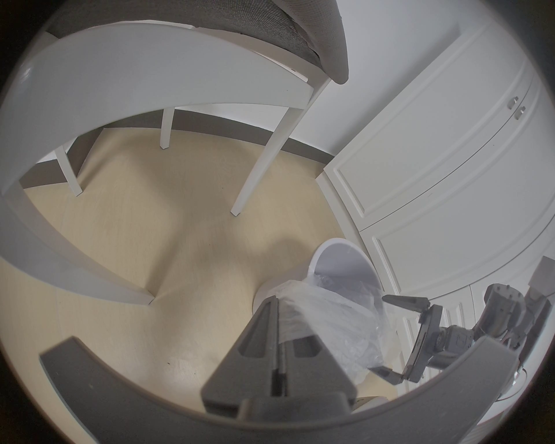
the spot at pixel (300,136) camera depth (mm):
783
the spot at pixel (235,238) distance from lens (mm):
423
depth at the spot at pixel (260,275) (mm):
407
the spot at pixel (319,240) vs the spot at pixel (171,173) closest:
spot at pixel (171,173)
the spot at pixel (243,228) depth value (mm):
454
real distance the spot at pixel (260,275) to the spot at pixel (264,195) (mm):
303
